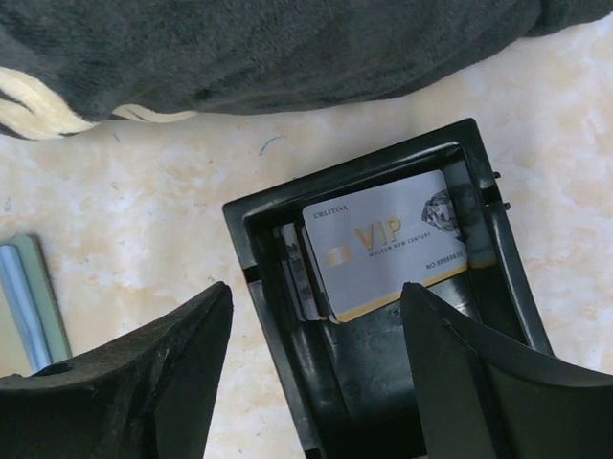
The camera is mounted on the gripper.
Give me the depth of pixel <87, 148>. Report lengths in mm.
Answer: Approximately 285 mm.
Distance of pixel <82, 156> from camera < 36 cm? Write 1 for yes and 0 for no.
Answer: 1
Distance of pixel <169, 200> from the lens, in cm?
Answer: Approximately 27.9 cm.
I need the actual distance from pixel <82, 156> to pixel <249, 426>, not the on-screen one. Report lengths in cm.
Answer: Approximately 21.4 cm.
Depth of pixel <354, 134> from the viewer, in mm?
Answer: Approximately 261 mm.
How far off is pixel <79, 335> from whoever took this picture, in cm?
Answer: Approximately 29.1 cm.
